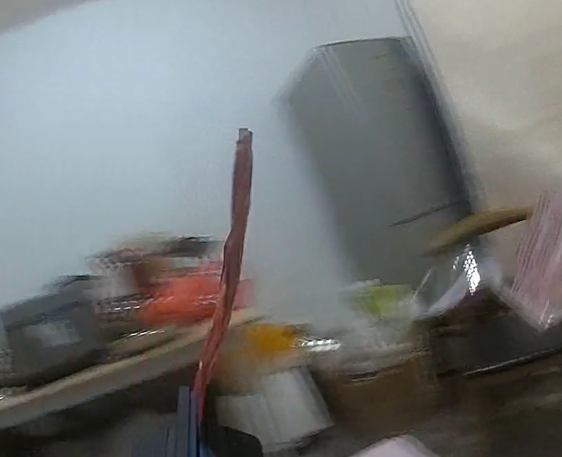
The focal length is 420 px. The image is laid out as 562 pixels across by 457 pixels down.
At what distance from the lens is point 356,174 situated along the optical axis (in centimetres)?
198.2

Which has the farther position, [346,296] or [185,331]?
[346,296]

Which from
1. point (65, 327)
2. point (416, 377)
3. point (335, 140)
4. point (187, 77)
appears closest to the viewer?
point (65, 327)

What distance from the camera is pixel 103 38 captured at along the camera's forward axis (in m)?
2.235

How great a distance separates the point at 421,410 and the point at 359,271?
0.909m

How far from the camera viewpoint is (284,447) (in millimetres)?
1539

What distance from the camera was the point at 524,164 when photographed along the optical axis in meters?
1.508

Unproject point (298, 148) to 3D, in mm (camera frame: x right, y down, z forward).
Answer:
(112, -458, 2396)

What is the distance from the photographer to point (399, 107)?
1.902 metres

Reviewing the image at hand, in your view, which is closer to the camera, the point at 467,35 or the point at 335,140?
the point at 467,35

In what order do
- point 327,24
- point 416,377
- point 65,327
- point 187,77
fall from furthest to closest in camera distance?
1. point 327,24
2. point 187,77
3. point 416,377
4. point 65,327

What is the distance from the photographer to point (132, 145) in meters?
2.162

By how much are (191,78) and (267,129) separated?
0.532 metres

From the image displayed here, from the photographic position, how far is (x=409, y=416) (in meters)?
1.454

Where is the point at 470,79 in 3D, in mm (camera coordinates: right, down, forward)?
(872, -686, 1685)

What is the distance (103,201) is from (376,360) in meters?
1.543

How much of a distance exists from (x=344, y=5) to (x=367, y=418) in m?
2.397

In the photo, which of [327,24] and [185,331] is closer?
[185,331]

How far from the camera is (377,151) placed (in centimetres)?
183.0

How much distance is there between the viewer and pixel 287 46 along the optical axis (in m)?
2.504

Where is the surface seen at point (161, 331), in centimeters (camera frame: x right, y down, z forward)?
(-24.9, 21.6, 84.0)

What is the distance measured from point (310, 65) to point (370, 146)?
534 mm

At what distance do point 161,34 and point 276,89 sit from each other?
2.513 feet
